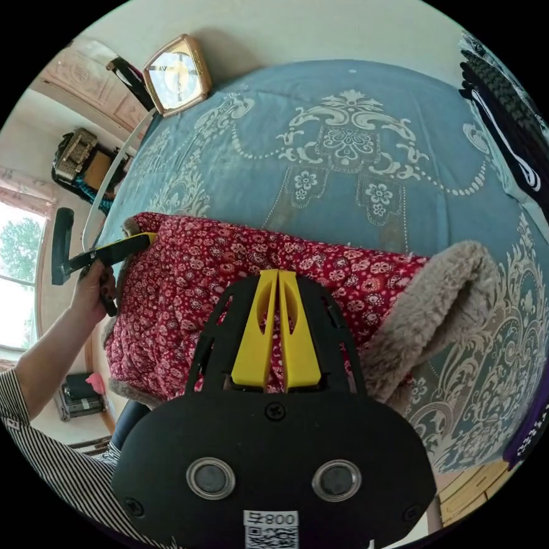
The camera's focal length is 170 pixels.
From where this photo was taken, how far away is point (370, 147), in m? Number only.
0.248

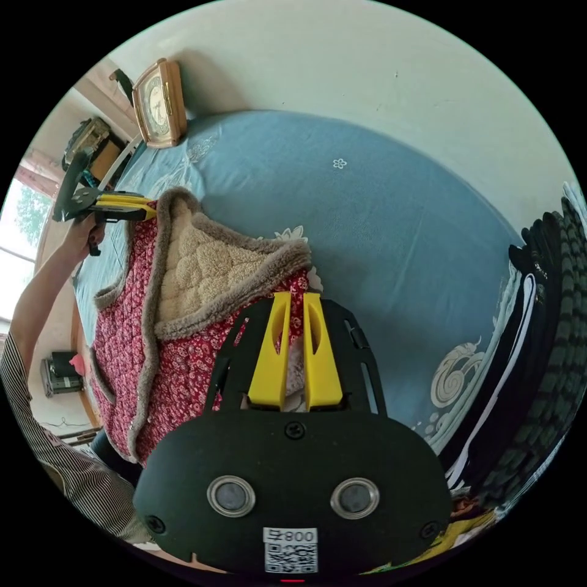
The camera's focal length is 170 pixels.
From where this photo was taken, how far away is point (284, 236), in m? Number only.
0.201

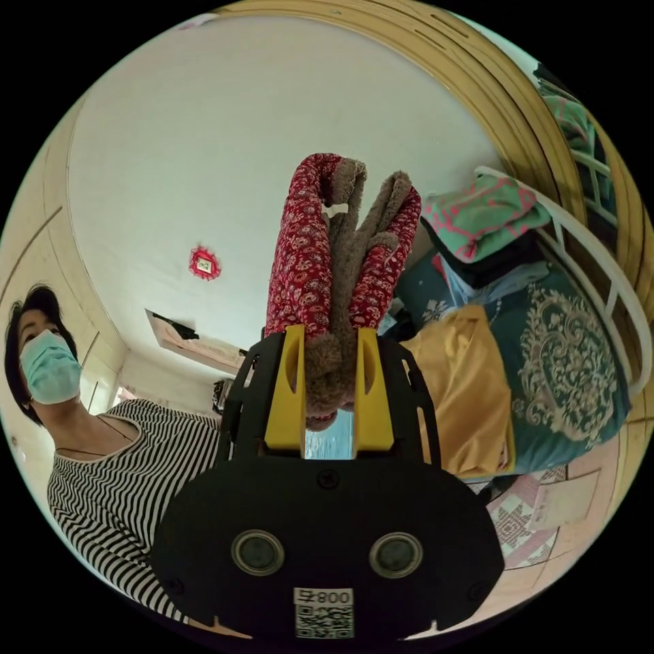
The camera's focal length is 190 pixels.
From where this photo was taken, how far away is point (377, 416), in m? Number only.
0.068

